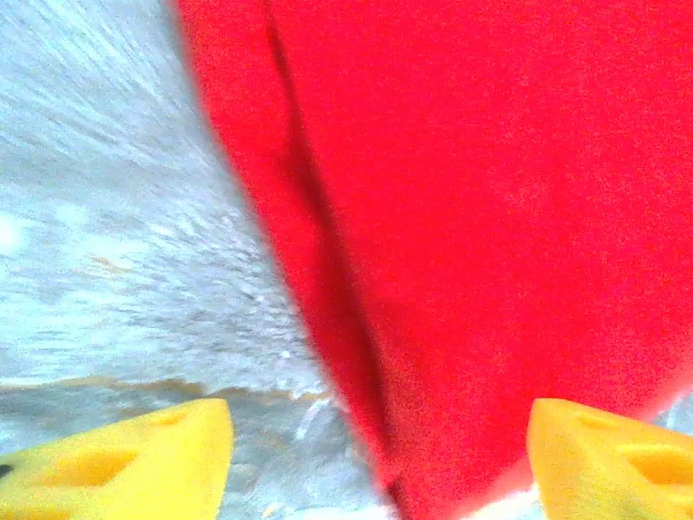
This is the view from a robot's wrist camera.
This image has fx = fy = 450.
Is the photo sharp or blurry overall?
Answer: It is rather blurry and grainy, with soft edges throughout.
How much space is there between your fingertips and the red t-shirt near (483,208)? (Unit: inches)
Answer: 3.2 inches
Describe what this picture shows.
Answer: A piece of bright red cloth with a fold along its left side lies on a pale grey-blue surface, with two yellow gripper fingertips at the bottom corners.
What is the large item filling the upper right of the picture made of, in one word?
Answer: Fabric
